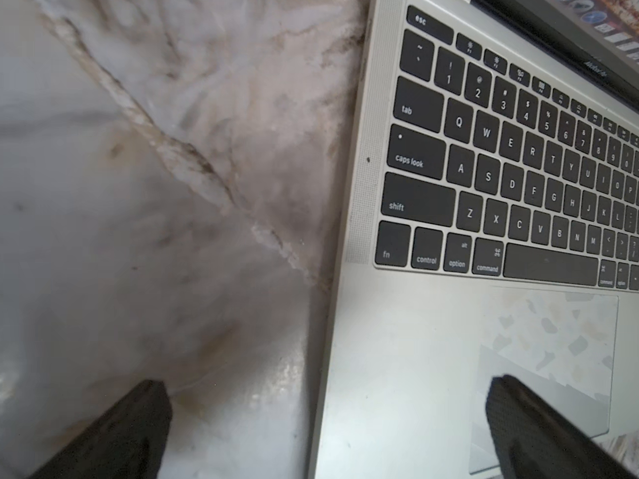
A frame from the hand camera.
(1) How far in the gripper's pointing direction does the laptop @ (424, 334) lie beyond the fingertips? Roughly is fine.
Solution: 4 cm
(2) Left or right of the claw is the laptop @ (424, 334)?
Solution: right
